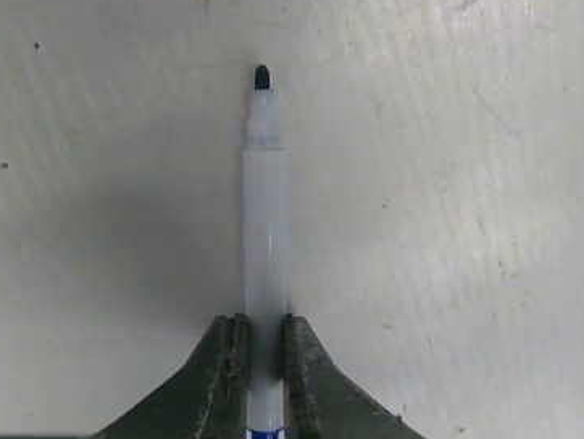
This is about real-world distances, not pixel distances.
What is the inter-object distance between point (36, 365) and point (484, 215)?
0.374 ft

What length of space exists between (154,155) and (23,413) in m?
0.076

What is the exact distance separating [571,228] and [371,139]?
0.052 meters

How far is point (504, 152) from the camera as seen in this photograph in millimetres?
143

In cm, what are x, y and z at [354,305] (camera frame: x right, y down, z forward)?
(1.5, 2.1, 15.2)

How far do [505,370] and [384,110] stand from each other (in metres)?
0.072

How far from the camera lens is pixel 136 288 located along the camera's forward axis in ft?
0.487

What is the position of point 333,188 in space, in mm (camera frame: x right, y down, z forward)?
(9, -7, 144)

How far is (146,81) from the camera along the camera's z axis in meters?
0.136

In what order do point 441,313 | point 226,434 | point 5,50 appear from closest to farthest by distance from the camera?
1. point 226,434
2. point 5,50
3. point 441,313

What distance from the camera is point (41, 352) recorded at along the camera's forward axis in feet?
0.498

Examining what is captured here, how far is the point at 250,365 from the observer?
151 mm

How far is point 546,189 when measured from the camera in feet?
0.479

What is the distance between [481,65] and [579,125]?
0.086 feet

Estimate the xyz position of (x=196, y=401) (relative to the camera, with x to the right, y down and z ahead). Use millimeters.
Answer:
(-14, 27, 91)

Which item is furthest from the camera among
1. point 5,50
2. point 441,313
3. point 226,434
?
point 441,313

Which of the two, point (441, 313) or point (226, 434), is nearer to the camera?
point (226, 434)

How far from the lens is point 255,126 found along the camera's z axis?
0.138 meters

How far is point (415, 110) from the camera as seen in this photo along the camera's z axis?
14.0 centimetres

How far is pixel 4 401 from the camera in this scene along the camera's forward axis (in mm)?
155

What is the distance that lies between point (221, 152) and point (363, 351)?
0.195 feet

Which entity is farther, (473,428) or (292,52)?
(473,428)

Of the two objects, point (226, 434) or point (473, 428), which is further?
point (473, 428)
